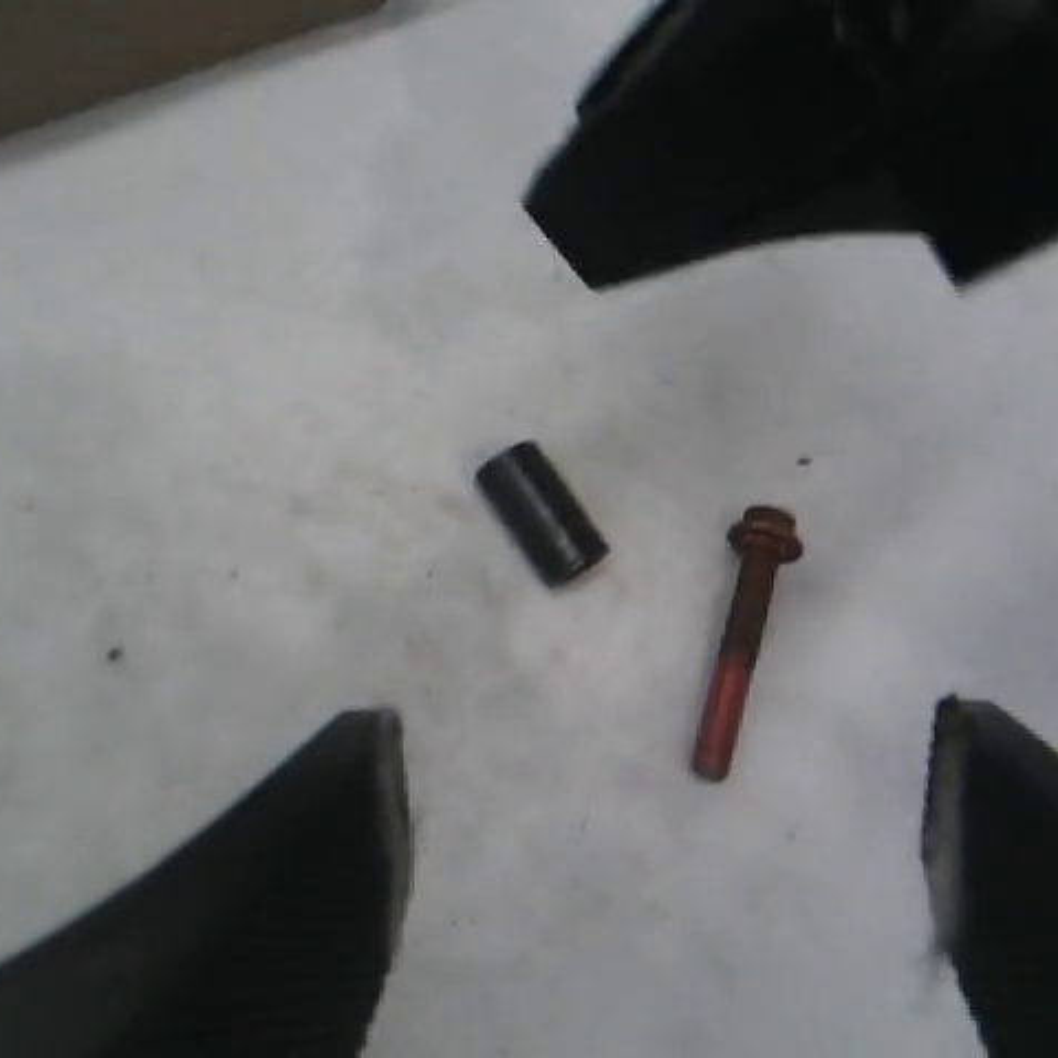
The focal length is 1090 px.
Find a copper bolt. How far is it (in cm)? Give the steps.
Position in the image: (765, 538)
Edges: (728, 775), (770, 507)
Apparent size = √((770 − 728)² + (775 − 507)²) = 271 px
True size ≈ 6.6 cm
Distance = focal length × true size ÷ apparent size = 1090 × 6.6 ÷ 271 = 26.5 cm
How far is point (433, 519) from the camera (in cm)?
25.0
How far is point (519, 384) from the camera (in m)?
0.275
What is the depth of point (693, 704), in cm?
25.7
